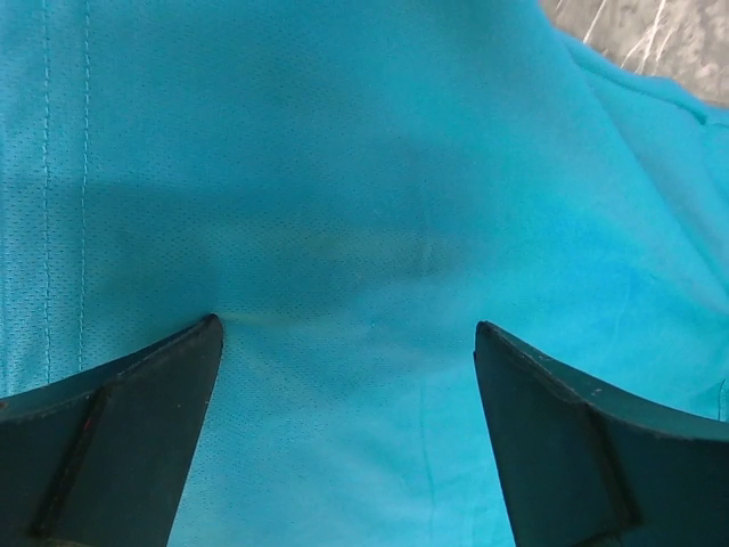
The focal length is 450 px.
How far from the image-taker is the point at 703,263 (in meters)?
0.266

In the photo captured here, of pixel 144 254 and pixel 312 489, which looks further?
pixel 312 489

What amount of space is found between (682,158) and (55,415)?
26.6 cm

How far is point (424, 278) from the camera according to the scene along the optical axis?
181mm

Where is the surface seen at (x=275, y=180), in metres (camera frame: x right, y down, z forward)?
(-0.027, -0.030, 0.139)

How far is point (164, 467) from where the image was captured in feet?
0.359

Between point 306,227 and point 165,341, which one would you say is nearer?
point 165,341

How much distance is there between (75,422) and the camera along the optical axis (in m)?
0.076

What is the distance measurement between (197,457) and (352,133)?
0.133 m

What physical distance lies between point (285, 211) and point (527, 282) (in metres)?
0.126

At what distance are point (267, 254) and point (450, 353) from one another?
104 mm

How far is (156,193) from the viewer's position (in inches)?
4.99

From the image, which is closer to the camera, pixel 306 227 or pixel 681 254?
pixel 306 227

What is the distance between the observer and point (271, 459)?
0.188m

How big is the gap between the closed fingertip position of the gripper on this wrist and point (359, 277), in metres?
0.025

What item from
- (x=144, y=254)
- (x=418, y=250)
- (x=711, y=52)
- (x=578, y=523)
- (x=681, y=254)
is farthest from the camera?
(x=681, y=254)

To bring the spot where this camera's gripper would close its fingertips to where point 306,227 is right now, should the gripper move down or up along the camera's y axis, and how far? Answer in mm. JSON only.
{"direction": "up", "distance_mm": 34}

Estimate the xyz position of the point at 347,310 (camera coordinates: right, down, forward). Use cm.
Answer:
(-0.6, 1.3, 17.1)

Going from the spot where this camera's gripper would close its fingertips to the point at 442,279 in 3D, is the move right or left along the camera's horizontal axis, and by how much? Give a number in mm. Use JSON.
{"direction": "right", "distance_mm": 39}

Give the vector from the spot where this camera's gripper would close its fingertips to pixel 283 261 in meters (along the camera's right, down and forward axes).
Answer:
(-0.021, -0.023, 0.002)

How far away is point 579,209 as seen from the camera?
201 mm

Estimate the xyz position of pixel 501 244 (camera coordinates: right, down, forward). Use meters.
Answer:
(0.060, -0.014, 0.194)

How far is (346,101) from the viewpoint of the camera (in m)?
0.138

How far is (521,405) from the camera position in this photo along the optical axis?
105mm

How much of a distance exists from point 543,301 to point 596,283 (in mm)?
38

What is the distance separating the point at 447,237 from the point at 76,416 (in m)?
0.137

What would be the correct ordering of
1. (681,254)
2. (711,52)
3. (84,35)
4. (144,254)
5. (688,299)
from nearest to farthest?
(84,35)
(144,254)
(711,52)
(681,254)
(688,299)
